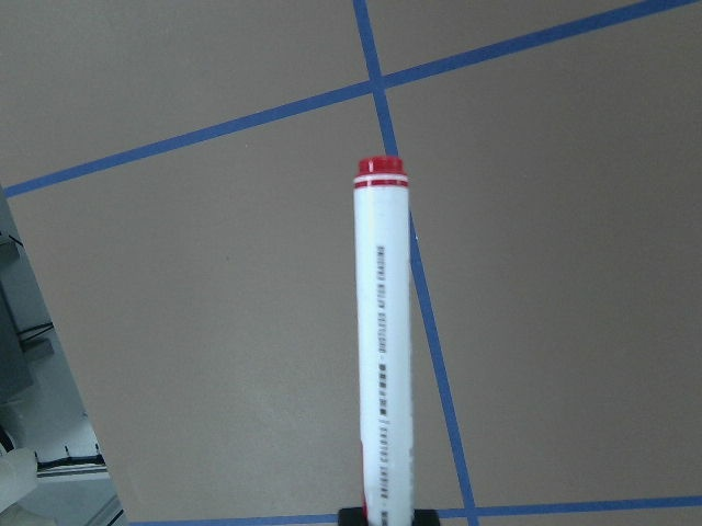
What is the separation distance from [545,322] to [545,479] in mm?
150

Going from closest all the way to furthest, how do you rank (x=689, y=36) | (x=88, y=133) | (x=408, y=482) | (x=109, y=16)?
(x=408, y=482) < (x=689, y=36) < (x=109, y=16) < (x=88, y=133)

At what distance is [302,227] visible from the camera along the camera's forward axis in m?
0.453

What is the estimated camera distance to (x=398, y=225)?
0.125 metres

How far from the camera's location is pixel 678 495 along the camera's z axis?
43.3cm

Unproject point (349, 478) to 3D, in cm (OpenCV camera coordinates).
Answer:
(-0.2, 21.3, 50.7)

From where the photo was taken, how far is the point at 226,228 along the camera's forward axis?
471 millimetres

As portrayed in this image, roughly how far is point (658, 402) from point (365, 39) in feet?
1.243

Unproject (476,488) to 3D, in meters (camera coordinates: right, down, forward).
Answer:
(0.118, 0.209, 0.476)

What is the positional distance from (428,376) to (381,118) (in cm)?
22.9

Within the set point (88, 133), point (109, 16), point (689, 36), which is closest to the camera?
point (689, 36)

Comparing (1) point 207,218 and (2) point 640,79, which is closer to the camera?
(2) point 640,79

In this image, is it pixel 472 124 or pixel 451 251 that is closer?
pixel 472 124

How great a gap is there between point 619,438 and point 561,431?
47mm

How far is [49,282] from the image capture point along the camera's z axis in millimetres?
533

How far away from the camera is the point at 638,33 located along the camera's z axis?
0.357 meters

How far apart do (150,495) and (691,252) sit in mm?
586

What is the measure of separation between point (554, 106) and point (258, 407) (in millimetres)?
382

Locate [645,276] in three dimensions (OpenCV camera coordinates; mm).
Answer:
(230, 9, 397)

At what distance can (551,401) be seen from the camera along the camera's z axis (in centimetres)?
43.9

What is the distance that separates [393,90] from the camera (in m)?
0.406

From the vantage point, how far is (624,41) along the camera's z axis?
0.361m

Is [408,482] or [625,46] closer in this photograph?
[408,482]
